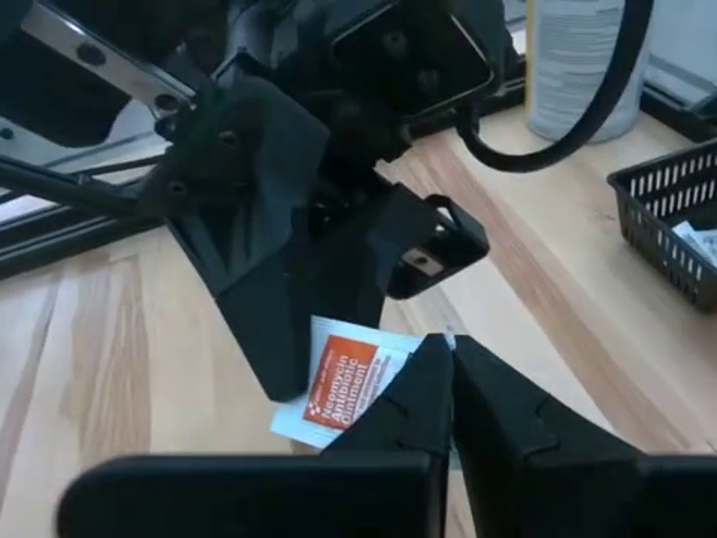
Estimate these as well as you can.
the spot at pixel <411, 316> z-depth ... 348 millimeters
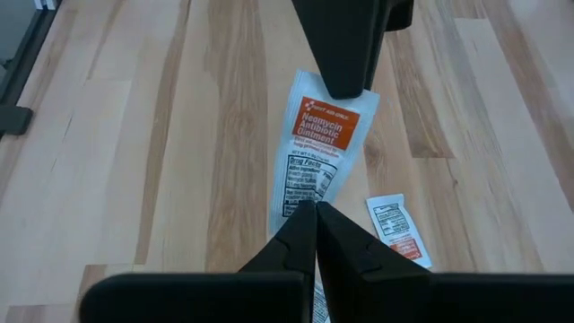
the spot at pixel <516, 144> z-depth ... 275 millimeters
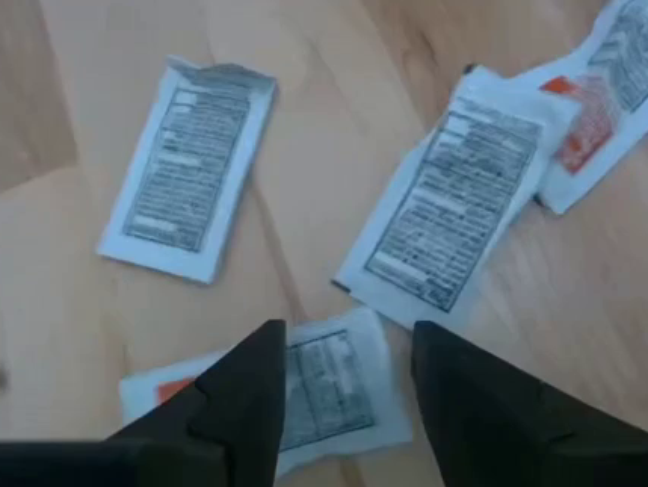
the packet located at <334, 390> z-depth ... 110 millimeters
